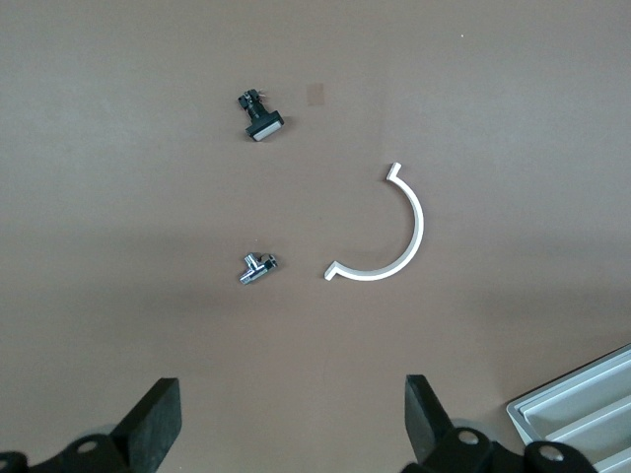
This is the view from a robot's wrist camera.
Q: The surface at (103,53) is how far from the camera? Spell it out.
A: fifty-two centimetres
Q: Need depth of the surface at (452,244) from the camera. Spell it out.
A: fifty-seven centimetres
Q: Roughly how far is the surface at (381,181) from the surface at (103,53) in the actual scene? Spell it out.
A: forty-two centimetres
